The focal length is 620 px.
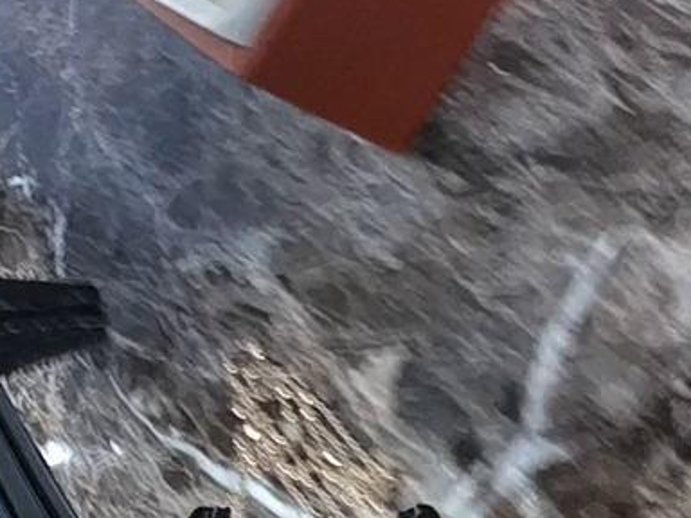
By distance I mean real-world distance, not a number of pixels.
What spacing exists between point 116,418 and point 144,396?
19 millimetres

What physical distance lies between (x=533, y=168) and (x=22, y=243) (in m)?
0.220

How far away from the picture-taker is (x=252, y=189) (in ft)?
0.567

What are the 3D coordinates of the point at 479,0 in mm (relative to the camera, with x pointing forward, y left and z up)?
(128, -31, 57)

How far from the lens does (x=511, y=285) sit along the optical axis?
12.9cm

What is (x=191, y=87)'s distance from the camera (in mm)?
193

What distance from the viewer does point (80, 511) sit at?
0.678 feet

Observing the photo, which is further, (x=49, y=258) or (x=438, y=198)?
(x=49, y=258)

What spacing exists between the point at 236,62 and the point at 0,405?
0.227m

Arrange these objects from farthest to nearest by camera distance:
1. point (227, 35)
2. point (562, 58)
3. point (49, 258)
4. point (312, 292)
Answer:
1. point (49, 258)
2. point (312, 292)
3. point (562, 58)
4. point (227, 35)

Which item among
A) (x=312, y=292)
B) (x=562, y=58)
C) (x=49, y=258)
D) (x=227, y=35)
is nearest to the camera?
(x=227, y=35)

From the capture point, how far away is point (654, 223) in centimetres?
11.3

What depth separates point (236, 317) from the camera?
0.171 m

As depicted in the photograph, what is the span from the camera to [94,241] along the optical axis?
21.5 centimetres

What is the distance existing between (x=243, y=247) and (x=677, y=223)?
4.45 inches

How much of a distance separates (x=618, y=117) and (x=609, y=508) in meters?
0.080

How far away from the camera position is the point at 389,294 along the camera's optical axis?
0.475ft

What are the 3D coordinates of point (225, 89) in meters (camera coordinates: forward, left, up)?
(0.184, 0.037, 0.053)

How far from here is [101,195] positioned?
0.215 m

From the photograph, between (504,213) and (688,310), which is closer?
(688,310)

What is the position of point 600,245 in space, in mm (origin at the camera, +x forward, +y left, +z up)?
(119, -52, 2)

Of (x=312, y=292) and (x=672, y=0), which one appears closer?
(x=672, y=0)

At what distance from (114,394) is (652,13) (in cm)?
19.6
